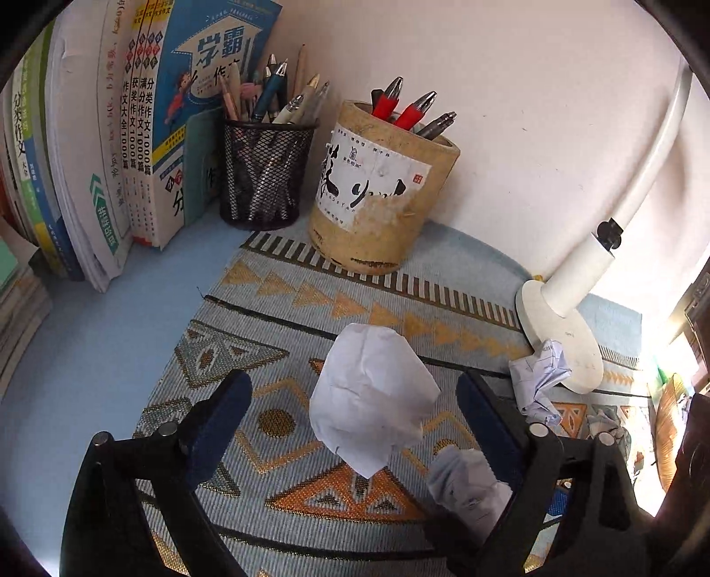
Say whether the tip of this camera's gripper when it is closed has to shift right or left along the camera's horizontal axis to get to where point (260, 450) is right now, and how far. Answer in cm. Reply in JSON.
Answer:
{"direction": "left", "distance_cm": 4.4}

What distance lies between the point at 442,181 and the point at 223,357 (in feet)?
0.606

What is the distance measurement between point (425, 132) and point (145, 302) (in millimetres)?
216

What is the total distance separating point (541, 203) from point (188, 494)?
1.207 ft

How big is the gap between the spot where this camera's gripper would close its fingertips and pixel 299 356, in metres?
0.040

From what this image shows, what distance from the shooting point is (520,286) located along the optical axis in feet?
0.944

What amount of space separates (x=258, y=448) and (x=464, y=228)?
11.67 inches

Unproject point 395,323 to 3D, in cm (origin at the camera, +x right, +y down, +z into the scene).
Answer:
(3.1, 2.0, 19.6)

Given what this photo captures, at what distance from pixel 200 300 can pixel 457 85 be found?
0.939 ft

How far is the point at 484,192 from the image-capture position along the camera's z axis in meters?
0.260

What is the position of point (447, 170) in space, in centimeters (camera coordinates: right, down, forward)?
(6.8, -8.8, 17.0)

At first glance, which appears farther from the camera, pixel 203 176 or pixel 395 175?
pixel 203 176

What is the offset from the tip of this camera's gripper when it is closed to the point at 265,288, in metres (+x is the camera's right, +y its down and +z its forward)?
(-0.060, -0.040, 0.053)

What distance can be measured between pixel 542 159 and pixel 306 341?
0.299m

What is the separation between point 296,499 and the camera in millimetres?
100

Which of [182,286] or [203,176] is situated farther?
[203,176]

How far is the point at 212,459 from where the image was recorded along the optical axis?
0.218 feet

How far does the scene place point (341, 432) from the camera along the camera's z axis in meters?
0.101

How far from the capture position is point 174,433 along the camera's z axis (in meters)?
0.061

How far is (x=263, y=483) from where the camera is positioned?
0.332 feet

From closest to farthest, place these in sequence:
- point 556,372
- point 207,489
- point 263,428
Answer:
point 207,489
point 263,428
point 556,372

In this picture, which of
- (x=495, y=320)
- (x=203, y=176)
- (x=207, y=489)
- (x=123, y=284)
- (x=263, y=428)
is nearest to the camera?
(x=207, y=489)

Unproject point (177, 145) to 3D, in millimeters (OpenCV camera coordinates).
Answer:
(-123, -106, 142)

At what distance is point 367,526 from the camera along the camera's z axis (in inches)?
3.85

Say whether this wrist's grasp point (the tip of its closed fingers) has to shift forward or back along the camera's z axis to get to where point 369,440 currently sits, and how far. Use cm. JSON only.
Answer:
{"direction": "back", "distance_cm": 3.5}

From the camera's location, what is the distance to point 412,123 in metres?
0.144

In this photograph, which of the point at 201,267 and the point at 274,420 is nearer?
the point at 274,420
